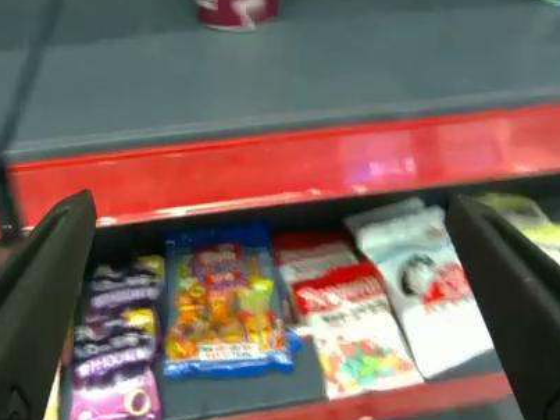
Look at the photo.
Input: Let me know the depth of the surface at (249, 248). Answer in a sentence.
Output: The camera sees the surface at (249, 248) at a depth of 67.1 centimetres.
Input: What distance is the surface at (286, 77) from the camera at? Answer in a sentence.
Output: The range from the camera to the surface at (286, 77) is 29.3 centimetres.
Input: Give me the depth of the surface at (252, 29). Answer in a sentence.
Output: The estimated depth of the surface at (252, 29) from the camera is 34.9 centimetres.
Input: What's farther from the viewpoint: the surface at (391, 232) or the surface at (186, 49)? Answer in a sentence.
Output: Looking at the surface at (391, 232) and the surface at (186, 49), the one further back is the surface at (391, 232).
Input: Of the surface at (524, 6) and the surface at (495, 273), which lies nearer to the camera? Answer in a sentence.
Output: Of the surface at (524, 6) and the surface at (495, 273), nearest the camera position is the surface at (495, 273).
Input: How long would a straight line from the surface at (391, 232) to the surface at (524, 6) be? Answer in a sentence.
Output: The surface at (524, 6) lies at a distance from the surface at (391, 232) of about 35.0 centimetres.
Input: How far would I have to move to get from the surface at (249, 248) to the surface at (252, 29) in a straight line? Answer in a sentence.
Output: Measured in 3D, the distance from the surface at (249, 248) to the surface at (252, 29) is 37.7 centimetres.
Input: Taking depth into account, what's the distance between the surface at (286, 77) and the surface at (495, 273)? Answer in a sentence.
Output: The segment joining the surface at (286, 77) and the surface at (495, 273) has a length of 21.3 centimetres.
